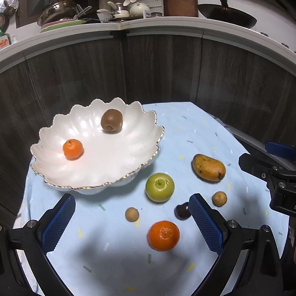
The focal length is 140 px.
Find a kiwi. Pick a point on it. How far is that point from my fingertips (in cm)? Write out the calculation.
Where the fingertips would meet: at (131, 191), depth ≈ 13.1 cm
Kiwi: at (111, 121), depth ≈ 33.0 cm
Forward = object depth - fingertip depth = 33.0 - 13.1 = 19.9 cm
Right of the fingertips ≈ -4.9 cm
Down from the fingertips ≈ -11.7 cm
Total distance = sqrt(forward^2 + right^2 + down^2) = sqrt(19.9^2 + (-4.9)^2 + (-11.7)^2) = 23.6 cm
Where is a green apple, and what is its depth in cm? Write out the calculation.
Location: (160, 187)
Edge pixels: (145, 183), (173, 192)
Span in the image = sqrt((173 - 145)^2 + (192 - 183)^2) = 29 px
True span ≈ 4.7 cm
Depth = focal length * true span / span in the image = 140 * 4.7 / 29 = 22.7 cm
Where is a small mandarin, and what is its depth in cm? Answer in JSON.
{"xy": [72, 148], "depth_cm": 28.2}
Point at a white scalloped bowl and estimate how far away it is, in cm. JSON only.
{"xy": [134, 157], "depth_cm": 29.1}
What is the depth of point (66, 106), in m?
0.489
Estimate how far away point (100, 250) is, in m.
0.173
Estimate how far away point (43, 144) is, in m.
0.278
